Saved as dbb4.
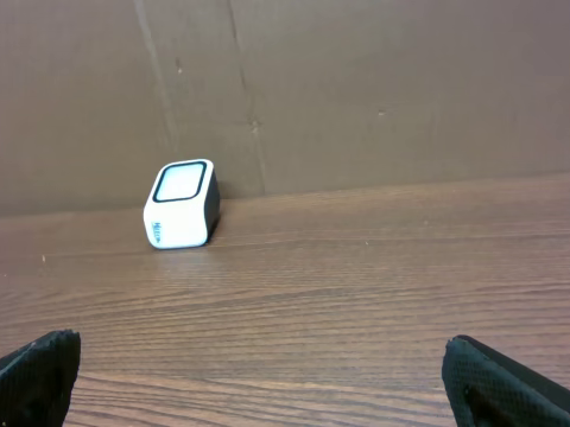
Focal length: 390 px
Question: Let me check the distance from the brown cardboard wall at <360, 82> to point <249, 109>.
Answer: 170 mm

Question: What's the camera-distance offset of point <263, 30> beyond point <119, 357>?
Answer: 188 mm

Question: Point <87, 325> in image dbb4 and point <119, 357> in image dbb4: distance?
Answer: 78 mm

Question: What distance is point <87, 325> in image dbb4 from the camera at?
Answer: 407 mm

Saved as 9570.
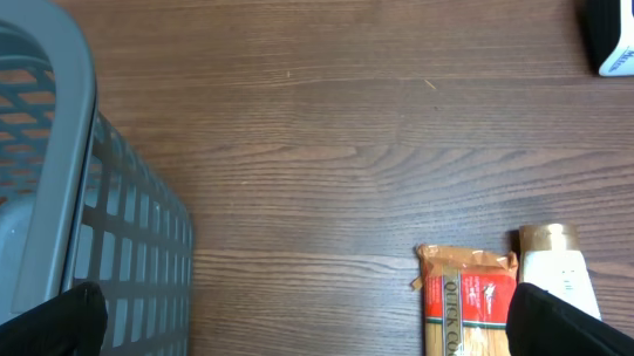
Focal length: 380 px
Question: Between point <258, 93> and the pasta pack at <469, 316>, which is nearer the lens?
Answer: the pasta pack at <469, 316>

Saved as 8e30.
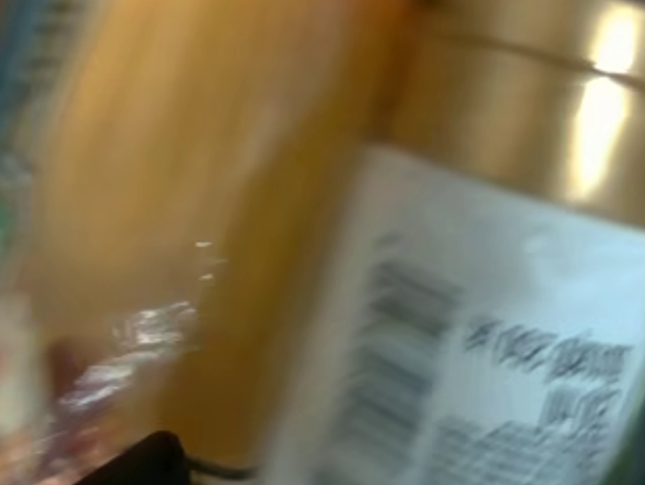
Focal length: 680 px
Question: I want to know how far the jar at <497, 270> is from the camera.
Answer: 77 mm

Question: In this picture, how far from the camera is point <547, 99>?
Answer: 75 mm

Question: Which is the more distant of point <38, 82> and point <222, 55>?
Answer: point <38, 82>

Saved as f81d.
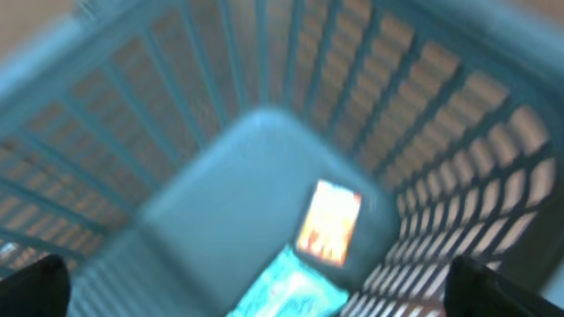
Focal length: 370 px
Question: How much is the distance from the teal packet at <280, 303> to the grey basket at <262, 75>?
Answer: 239 mm

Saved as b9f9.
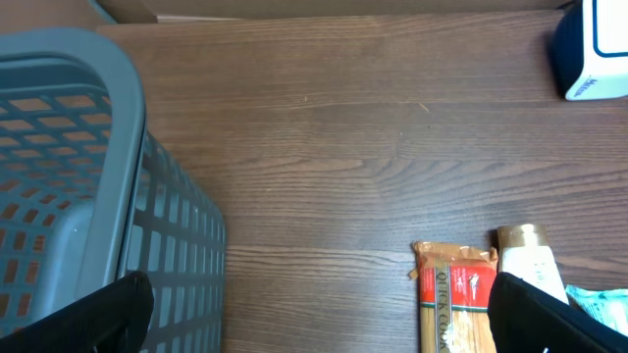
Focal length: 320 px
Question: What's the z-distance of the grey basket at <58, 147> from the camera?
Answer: 289 mm

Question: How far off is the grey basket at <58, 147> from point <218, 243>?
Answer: 179 mm

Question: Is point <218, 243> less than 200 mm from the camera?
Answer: no

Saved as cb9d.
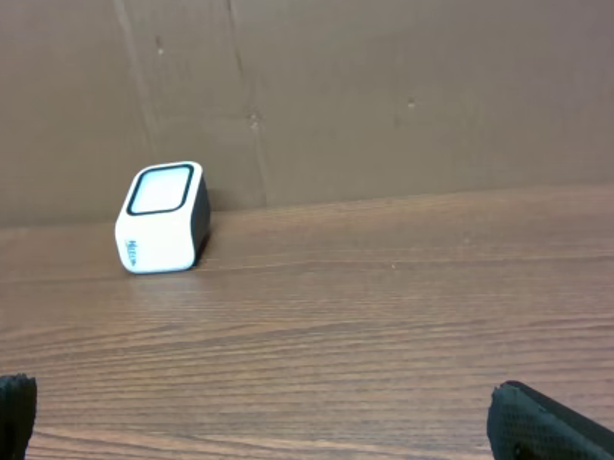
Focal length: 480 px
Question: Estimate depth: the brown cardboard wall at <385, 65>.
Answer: 560 mm

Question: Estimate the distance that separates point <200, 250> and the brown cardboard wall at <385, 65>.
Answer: 305 mm

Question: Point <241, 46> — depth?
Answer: 570 mm

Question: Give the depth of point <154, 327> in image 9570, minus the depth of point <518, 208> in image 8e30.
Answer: 211 mm

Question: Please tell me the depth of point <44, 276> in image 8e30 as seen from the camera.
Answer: 112 mm

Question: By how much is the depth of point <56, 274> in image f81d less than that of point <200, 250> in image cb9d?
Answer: 483 mm

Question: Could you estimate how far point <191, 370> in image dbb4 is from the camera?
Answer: 332 mm

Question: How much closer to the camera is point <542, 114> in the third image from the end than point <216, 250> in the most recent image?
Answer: 337 mm

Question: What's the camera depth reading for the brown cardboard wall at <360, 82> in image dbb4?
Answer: 557 mm

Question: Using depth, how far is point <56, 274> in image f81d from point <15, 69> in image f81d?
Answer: 180 mm

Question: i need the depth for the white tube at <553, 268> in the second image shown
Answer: 353 mm

